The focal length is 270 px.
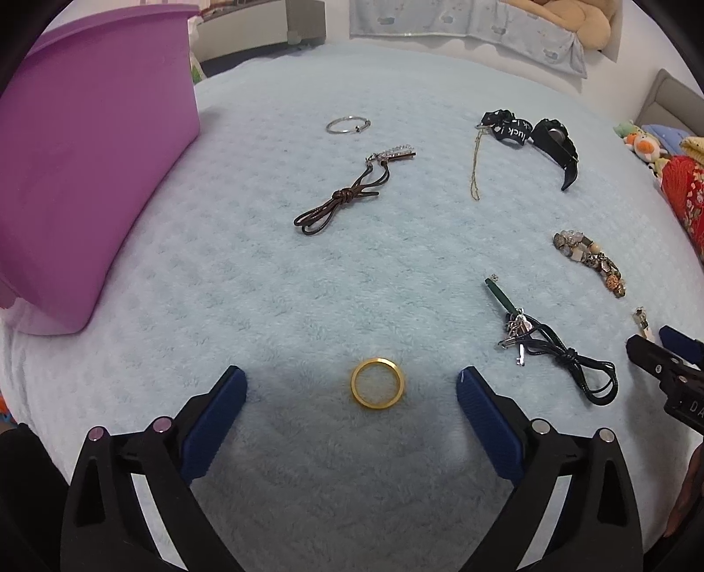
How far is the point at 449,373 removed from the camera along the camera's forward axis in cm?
10.8

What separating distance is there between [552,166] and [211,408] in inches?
14.51

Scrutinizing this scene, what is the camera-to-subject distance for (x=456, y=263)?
140 millimetres

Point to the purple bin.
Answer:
(83, 168)

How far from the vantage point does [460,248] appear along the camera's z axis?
0.478 feet

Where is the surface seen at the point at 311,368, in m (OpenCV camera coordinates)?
(-0.017, 0.031, 0.109)

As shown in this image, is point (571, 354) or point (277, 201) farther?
point (277, 201)

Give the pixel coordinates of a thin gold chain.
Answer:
(475, 168)

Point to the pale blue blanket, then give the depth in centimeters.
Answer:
(263, 272), 13.6 centimeters

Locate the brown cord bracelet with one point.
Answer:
(343, 198)

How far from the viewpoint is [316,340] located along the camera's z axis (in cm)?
11.6

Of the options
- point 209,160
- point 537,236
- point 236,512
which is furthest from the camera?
point 209,160

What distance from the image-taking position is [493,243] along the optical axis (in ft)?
0.490

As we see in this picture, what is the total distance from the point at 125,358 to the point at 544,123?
44.8 cm

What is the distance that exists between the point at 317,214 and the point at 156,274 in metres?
0.109

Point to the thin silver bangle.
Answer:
(347, 125)

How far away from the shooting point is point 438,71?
1.562ft

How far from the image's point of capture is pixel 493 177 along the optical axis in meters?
0.192

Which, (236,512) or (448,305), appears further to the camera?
(448,305)

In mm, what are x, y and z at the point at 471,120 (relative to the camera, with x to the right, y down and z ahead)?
(154, -226, 271)

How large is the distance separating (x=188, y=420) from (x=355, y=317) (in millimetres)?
82

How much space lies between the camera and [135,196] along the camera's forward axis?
6.28 inches
